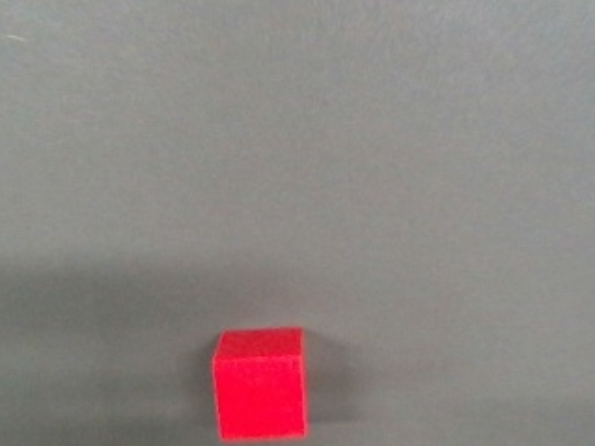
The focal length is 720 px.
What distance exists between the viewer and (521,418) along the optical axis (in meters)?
0.315

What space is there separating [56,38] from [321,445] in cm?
20.2

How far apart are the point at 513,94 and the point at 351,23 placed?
70 mm

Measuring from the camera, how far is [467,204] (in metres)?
0.300

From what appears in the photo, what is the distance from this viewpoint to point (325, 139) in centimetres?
29.5

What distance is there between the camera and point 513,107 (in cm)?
29.3

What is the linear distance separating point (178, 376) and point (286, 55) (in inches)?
5.59

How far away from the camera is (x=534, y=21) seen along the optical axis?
0.288 meters

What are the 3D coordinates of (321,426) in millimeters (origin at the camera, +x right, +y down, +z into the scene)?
(11, 91, 315)

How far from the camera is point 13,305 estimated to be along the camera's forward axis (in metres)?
0.306

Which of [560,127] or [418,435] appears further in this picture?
[418,435]

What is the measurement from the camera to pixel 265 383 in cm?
27.4

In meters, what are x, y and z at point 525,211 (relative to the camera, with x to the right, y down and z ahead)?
(0.094, -0.004, 0.300)

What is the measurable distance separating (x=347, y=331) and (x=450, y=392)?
0.177ft

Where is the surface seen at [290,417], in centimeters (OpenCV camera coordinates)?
(-0.3, 7.6, 27.6)

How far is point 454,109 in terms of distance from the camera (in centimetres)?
29.4

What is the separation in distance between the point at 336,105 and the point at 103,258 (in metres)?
0.115

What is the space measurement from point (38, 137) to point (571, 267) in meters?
0.226

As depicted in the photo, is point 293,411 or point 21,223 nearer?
point 293,411

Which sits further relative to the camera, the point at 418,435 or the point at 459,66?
the point at 418,435

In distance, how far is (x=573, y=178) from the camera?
297mm
